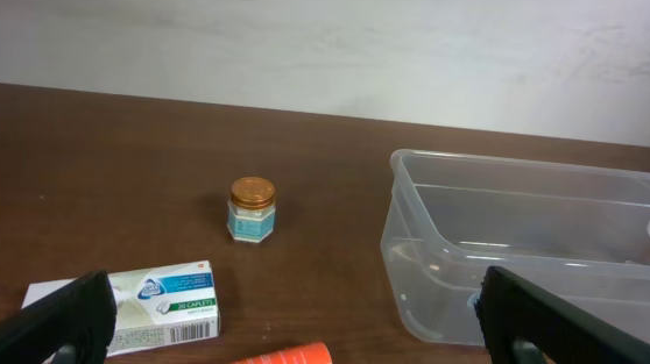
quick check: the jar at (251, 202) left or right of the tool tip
Pretty sure it's left.

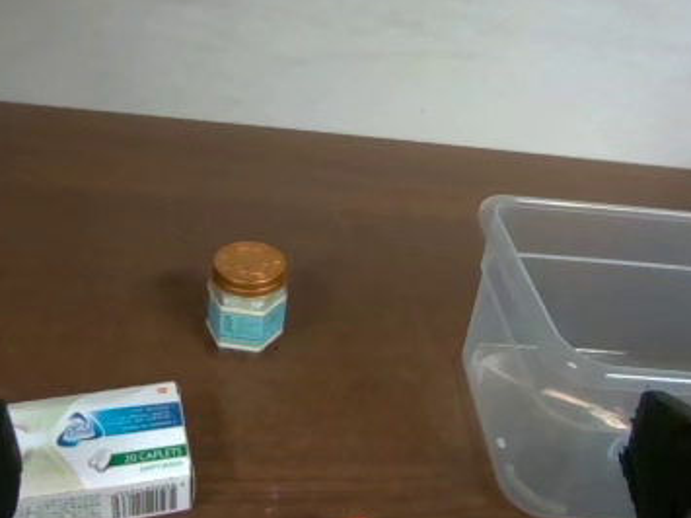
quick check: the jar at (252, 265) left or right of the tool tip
Pretty sure it's left.

